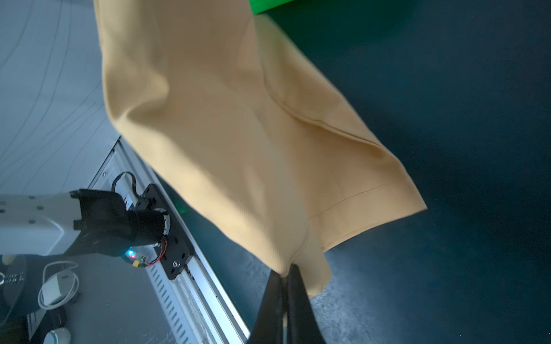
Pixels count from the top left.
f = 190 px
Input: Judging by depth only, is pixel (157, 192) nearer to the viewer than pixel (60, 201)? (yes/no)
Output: No
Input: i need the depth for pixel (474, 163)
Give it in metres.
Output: 0.222 metres
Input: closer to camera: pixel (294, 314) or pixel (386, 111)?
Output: Pixel (294, 314)
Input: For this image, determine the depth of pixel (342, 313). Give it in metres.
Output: 0.245 metres
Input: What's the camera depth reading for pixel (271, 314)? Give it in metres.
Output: 0.064 metres
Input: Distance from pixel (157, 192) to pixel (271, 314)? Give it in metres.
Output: 0.451 metres
